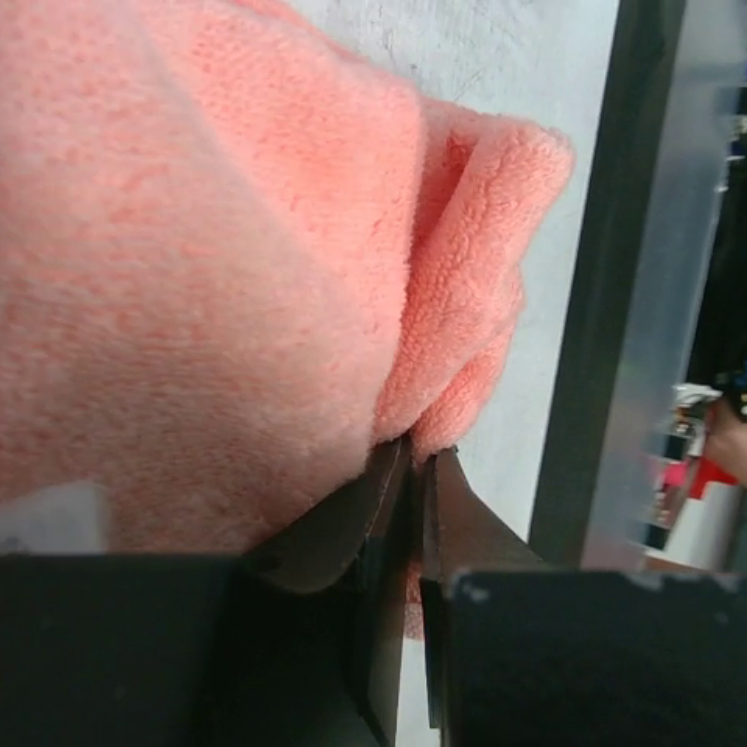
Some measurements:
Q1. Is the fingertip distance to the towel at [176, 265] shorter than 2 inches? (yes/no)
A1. no

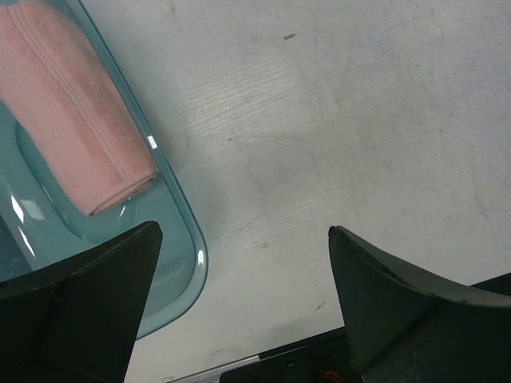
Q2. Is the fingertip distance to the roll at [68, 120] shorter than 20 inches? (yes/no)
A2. yes

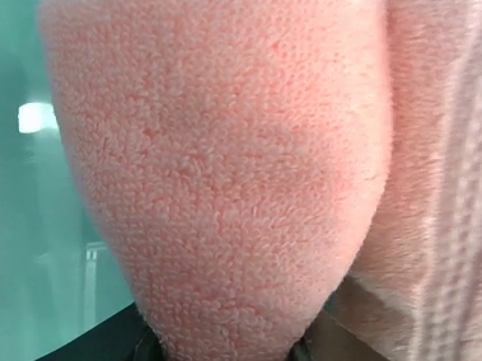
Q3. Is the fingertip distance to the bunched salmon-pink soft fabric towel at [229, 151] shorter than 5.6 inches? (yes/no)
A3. yes

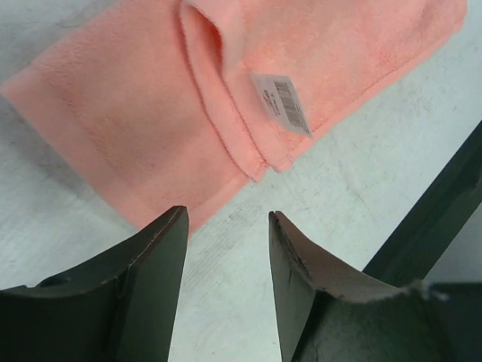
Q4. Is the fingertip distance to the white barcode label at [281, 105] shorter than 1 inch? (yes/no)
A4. no

